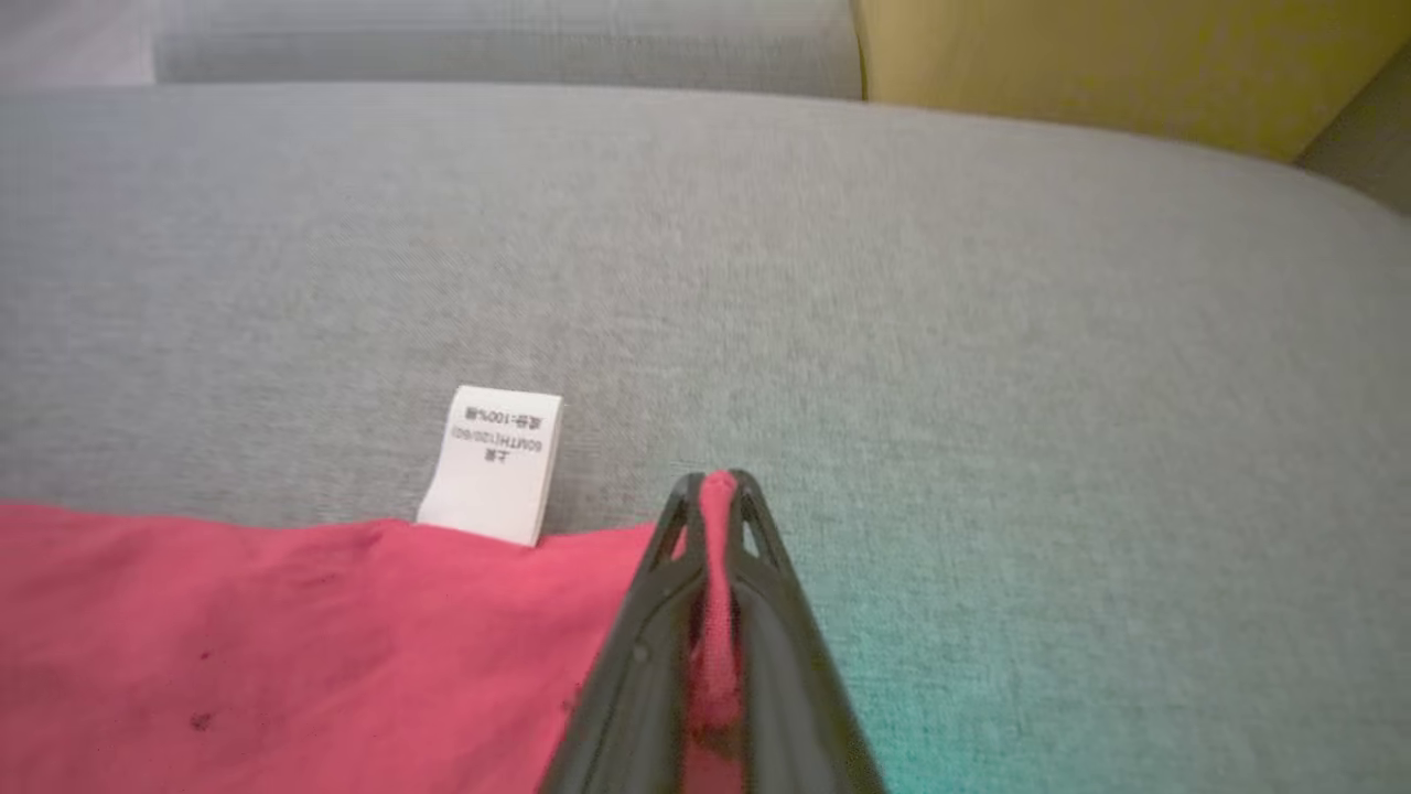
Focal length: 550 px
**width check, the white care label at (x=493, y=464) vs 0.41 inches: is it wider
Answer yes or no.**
yes

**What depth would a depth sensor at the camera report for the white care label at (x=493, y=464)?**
roughly 4.6 inches

